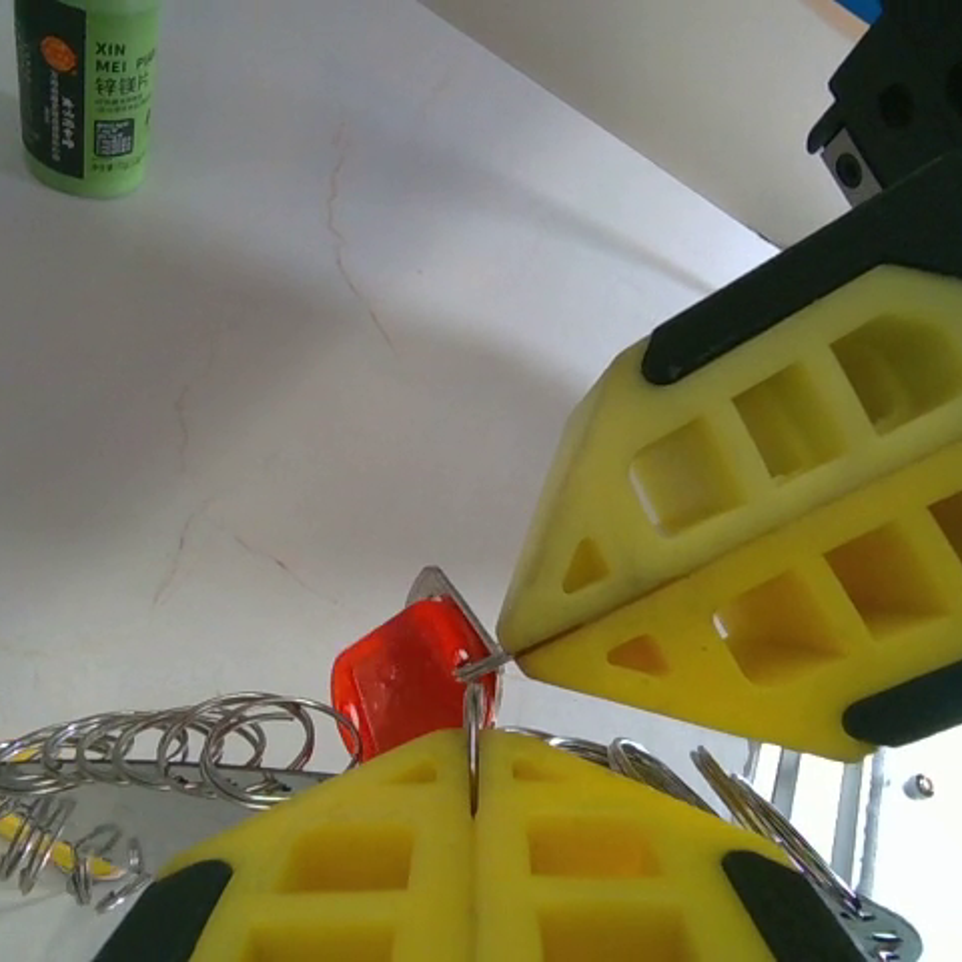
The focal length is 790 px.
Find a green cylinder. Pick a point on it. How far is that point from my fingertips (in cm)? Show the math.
Where the fingertips would meet: pixel (477, 773), depth ≈ 9.4 cm
Green cylinder: pixel (87, 51), depth ≈ 29.0 cm
Forward = object depth − fingertip depth = 29.0 − 9.4 = 19.6 cm
Right of the fingertips ≈ -14.2 cm
Down from the fingertips ≈ -19.4 cm
Distance = √(forward² + right² + down²) = √(19.6² + (-14.2)² + (-19.4)²) = 31.0 cm
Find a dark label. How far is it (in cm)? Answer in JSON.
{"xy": [51, 29], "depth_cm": 28.5}
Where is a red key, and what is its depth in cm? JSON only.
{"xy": [393, 682], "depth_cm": 11.6}
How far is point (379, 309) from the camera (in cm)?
37.3
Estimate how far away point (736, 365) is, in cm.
8.2
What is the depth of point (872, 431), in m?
0.08
